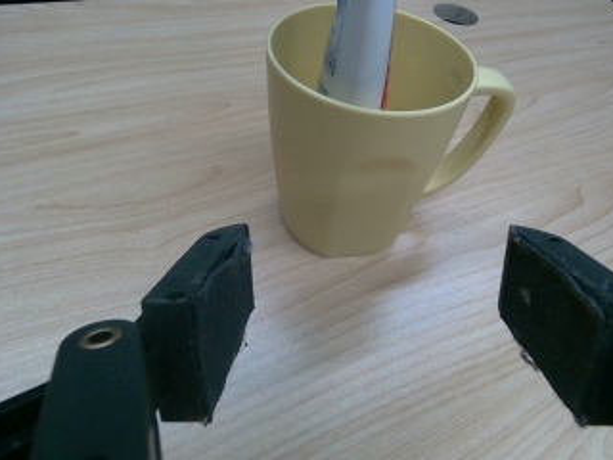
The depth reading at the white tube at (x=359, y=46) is 135mm.
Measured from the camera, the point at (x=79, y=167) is 252mm away.
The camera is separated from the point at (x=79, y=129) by 272mm.
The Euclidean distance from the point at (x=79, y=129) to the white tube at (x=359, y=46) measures 210mm.
